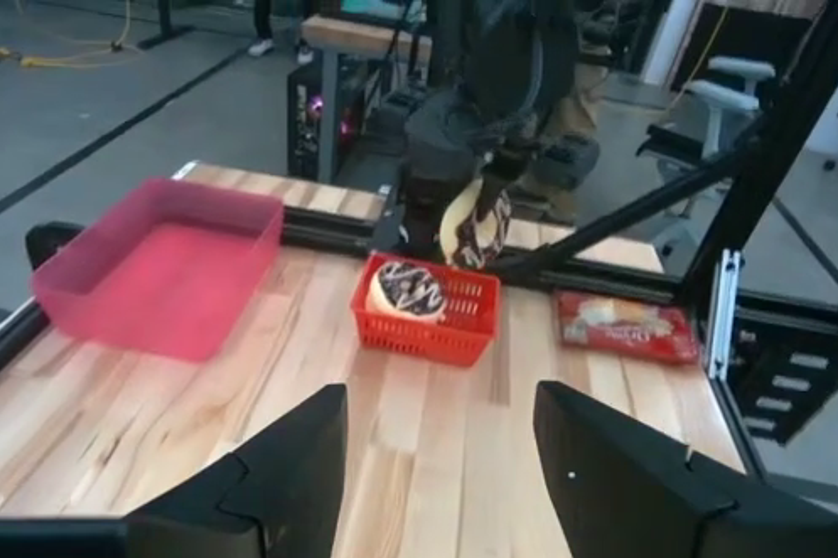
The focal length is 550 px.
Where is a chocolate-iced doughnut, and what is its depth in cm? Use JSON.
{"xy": [403, 287], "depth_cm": 58.6}
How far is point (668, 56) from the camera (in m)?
4.57
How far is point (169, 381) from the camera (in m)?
0.55
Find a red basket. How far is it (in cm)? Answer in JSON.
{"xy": [449, 343], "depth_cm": 58.3}
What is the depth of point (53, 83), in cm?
363.5
